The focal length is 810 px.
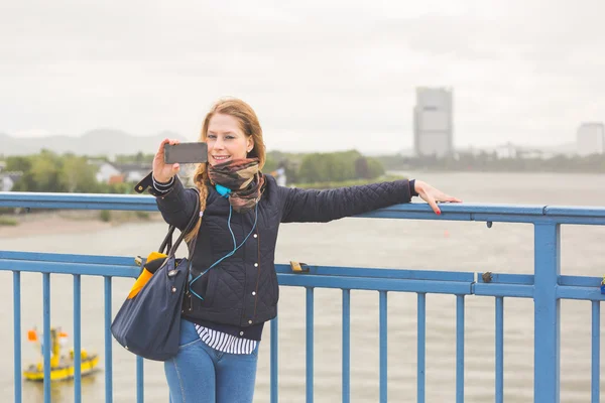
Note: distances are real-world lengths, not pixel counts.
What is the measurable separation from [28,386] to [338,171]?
37043mm

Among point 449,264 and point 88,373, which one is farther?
point 449,264

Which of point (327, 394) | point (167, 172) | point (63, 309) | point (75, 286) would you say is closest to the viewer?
point (167, 172)

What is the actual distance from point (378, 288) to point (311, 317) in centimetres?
28

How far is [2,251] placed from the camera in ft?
10.9

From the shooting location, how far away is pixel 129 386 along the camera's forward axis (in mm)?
45219

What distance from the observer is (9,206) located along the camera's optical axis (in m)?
3.25

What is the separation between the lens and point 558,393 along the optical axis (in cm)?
272

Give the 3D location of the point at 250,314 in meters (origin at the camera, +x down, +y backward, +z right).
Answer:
(0.35, -2.50, -0.16)

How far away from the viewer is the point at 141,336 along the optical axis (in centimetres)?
246

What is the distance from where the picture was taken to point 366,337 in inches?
2093

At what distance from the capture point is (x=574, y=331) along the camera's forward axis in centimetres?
5991

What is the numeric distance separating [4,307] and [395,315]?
33.1 metres

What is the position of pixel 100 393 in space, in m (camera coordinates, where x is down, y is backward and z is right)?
(9.28, -39.38, -9.77)

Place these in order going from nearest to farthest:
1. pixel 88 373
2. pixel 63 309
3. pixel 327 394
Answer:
1. pixel 88 373
2. pixel 327 394
3. pixel 63 309

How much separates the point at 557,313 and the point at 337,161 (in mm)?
66594

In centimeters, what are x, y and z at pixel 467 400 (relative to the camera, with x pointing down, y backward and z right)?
(926, -3788, 766)

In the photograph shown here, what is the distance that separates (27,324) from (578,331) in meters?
39.6

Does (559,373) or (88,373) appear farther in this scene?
(88,373)

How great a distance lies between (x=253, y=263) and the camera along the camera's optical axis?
2516mm

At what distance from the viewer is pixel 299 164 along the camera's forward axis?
212 feet

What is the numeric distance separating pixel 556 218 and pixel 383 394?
85 cm

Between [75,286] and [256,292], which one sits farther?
[75,286]
